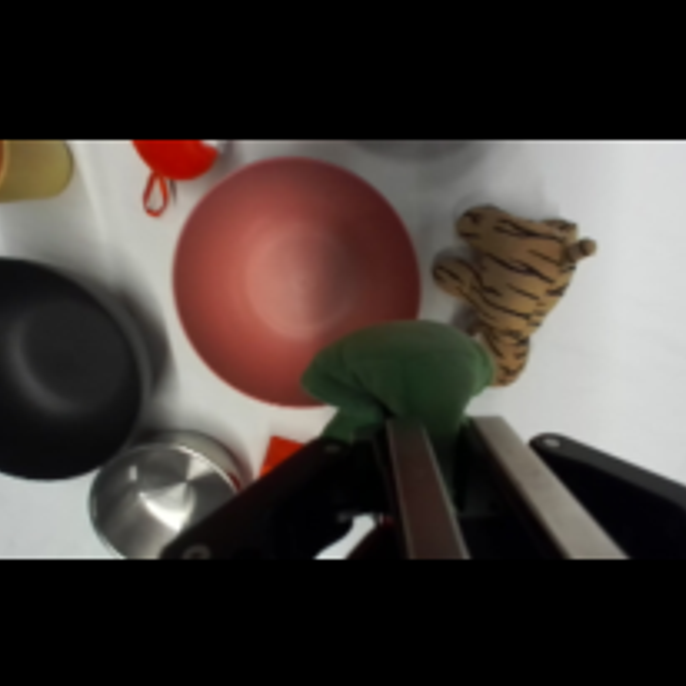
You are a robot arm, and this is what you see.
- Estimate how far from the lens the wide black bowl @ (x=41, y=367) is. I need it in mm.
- 353 mm
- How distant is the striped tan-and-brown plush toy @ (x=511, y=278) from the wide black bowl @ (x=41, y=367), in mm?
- 397 mm
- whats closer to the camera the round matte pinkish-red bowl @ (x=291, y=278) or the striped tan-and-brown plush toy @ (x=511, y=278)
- the striped tan-and-brown plush toy
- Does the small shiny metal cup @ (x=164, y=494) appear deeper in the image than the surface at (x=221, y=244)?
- yes
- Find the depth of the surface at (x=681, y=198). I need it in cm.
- 33.1 cm
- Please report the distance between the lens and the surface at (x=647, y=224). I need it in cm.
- 33.6 cm
